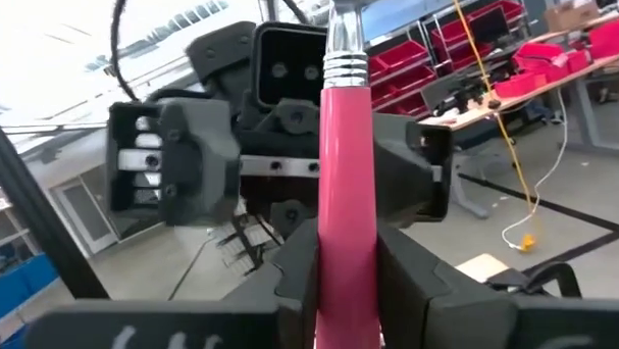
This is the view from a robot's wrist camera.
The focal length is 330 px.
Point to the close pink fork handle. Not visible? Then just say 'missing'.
(343, 195)
